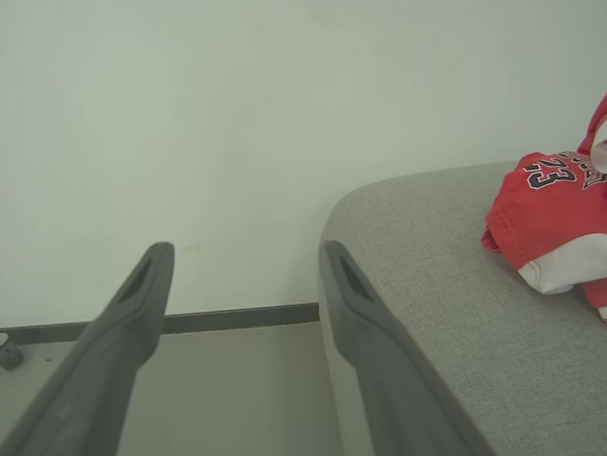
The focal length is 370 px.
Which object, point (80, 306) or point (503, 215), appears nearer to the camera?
point (503, 215)

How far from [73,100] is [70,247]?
0.958ft

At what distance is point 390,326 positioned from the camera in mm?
80

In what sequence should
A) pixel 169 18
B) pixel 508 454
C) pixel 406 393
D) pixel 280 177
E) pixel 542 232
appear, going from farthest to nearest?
pixel 280 177 → pixel 169 18 → pixel 542 232 → pixel 508 454 → pixel 406 393

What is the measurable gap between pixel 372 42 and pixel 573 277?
1.341 ft

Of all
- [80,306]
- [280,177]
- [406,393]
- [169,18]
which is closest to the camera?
[406,393]

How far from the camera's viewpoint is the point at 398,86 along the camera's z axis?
57.0 centimetres

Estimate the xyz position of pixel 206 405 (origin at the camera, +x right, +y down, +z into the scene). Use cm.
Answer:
(-17.7, 32.3, 64.2)

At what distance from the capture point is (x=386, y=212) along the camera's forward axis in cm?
46.8

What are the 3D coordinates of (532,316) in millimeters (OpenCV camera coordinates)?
(165, 65, 284)

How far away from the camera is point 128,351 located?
75 millimetres

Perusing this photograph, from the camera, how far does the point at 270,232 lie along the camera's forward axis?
0.687 metres

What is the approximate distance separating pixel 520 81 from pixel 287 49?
0.340m

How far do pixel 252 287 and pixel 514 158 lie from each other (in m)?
0.511

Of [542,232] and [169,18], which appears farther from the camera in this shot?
[169,18]

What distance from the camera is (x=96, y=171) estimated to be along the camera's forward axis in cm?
60.7

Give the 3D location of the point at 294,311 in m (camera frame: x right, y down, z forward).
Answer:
(-0.022, 0.179, 0.787)

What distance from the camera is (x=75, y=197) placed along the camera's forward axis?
2.064 feet

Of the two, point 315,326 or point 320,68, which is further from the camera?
point 315,326

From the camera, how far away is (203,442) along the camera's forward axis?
1.915 feet

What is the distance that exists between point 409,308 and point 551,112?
457 mm

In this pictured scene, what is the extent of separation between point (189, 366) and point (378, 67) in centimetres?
63.4

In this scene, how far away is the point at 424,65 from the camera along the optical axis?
0.557 m
